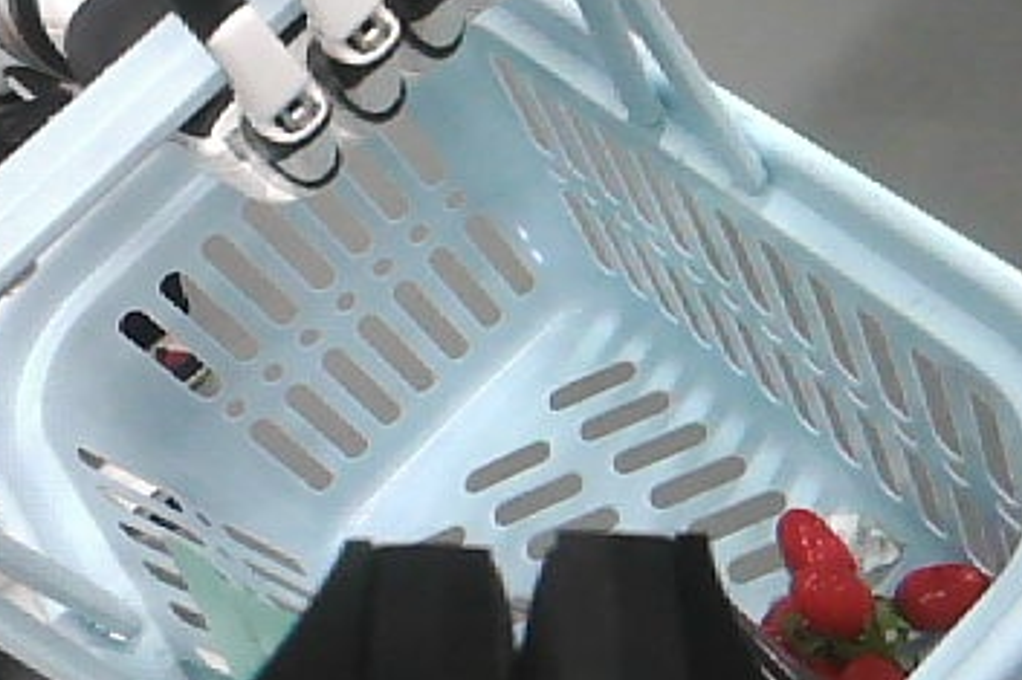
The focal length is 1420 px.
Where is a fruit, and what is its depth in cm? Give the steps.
Position in the image: (936, 594)
Edges: (909, 619), (965, 564)
Size in pixels = sqrt((965 - 909)^2 + (619 - 564)^2) = 78 px
Real size: about 2.3 cm
Depth = focal length * real size / size in pixels = 1420 * 2.3 / 78 = 41.9 cm
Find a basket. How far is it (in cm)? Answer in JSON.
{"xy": [580, 293], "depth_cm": 54.8}
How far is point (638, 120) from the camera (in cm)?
39.5
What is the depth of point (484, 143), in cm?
51.4
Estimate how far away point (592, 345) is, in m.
0.544
